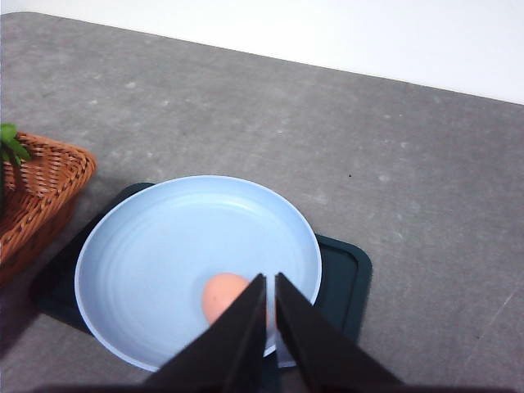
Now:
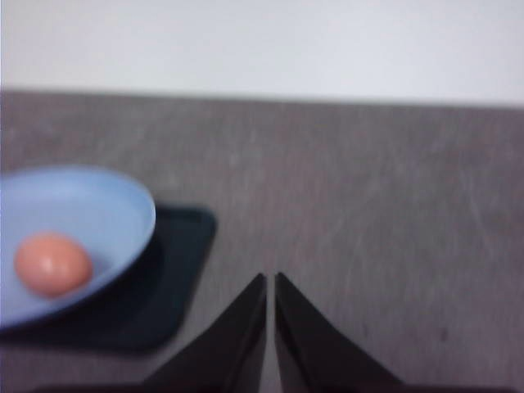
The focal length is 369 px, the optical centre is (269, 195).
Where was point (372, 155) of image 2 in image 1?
out of view
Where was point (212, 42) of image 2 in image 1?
[372, 15]
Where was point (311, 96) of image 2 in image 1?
[471, 90]
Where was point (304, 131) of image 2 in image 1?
[463, 146]
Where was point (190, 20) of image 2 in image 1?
out of view
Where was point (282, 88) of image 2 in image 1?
[438, 77]
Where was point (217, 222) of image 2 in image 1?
[371, 264]
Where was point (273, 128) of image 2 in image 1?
[428, 135]
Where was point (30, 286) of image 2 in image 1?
hidden
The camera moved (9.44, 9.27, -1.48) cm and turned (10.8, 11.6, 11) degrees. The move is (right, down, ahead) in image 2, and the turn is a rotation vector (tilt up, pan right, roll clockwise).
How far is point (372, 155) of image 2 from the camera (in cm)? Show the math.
Match in image 1: out of view, so can't triangulate
Depth ≈ 49.7 cm
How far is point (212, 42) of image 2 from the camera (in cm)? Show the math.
Match in image 1: (372, 15)
Lens distortion: small
With the camera's turn undone = (372, 15) rotated by (-10.8, -11.6, -11) degrees = (264, 90)
Shift in x = 264 − 212 = 52 px
Pixels from centre = 264 − 269 = -5 px
Depth = (focal length × move right − pixels from centre × move ahead) / shift = (369 × 9.44 − (-5) × (-1.48)) / 52 = (3483.36 − 7.4) / 52 = 3475.96 / 52 = 66.8 cm
